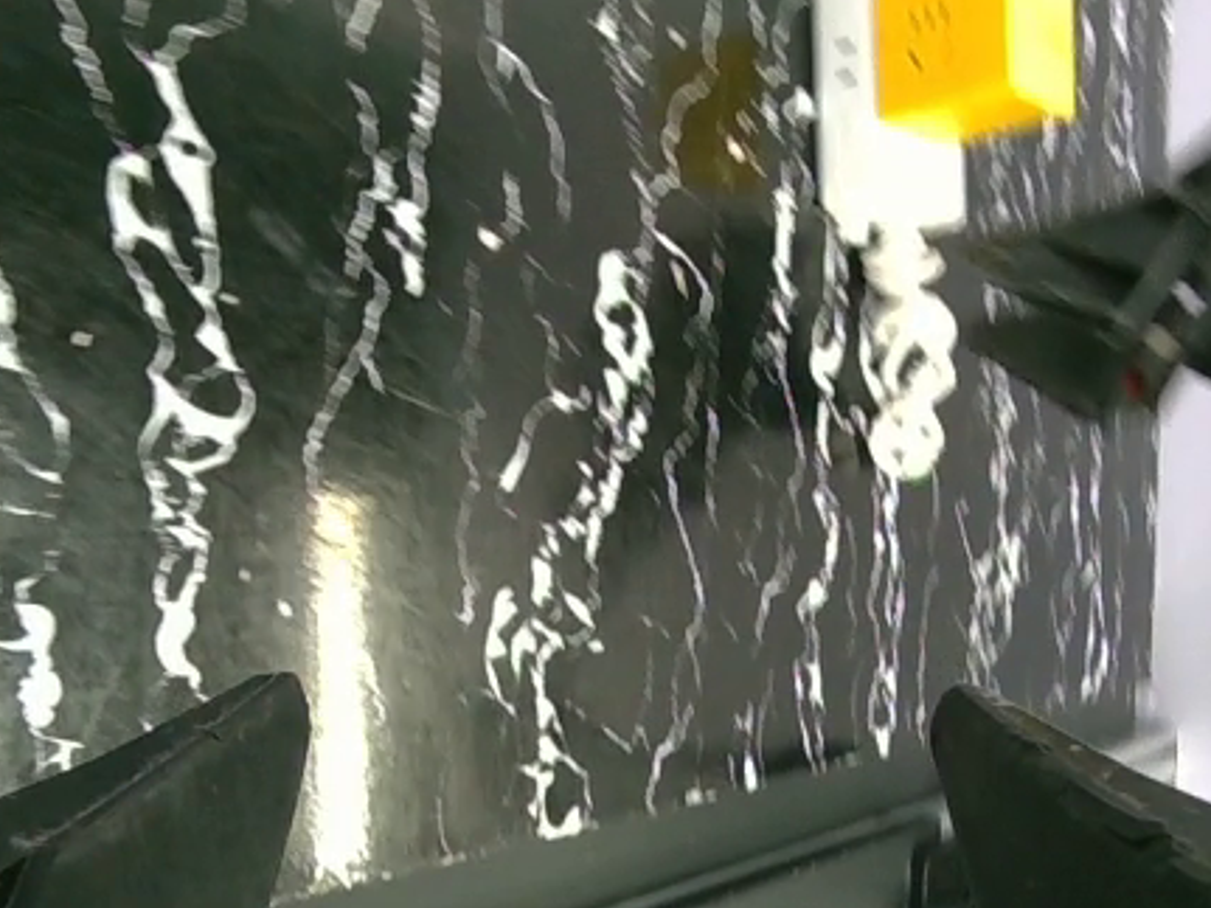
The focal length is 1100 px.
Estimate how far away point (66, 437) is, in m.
0.26
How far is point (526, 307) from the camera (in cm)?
35.8
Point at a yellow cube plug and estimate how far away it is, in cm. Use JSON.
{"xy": [973, 29], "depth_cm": 42.4}
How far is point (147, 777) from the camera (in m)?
0.10
